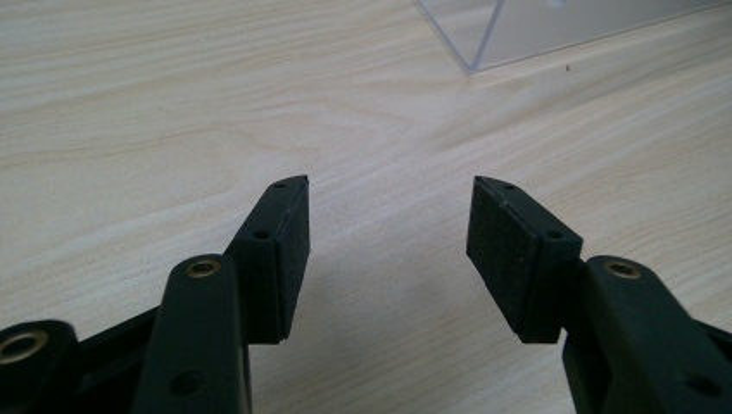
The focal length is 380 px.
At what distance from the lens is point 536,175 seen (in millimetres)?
154

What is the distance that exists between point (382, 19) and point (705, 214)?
168mm

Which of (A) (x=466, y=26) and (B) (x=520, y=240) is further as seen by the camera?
(A) (x=466, y=26)

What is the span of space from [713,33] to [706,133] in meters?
0.07

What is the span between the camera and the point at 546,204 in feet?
0.49

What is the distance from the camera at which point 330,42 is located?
181 millimetres

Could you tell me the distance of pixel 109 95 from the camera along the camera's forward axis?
6.20 inches

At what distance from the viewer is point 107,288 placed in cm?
12.2

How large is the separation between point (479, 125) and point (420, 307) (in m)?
0.09

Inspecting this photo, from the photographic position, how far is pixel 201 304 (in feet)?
0.20

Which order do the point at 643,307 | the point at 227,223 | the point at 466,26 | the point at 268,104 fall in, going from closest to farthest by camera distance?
the point at 643,307 → the point at 227,223 → the point at 268,104 → the point at 466,26

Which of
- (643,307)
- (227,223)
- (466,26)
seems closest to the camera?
(643,307)

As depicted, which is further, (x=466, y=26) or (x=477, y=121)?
(x=466, y=26)

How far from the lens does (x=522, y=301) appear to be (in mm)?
80

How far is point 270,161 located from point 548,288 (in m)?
0.11

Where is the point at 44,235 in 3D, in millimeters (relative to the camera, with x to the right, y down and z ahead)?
(-111, 10, 128)

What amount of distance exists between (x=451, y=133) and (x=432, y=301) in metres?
0.07

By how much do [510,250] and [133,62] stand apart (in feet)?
0.58

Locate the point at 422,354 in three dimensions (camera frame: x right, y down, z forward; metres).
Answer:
(0.018, 0.047, 0.120)

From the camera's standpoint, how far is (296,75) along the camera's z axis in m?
0.17

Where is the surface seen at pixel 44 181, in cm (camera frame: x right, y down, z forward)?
(-11.9, -0.9, 13.8)

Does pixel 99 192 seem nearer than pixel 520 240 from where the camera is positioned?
No

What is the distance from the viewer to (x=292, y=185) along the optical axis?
0.329 ft
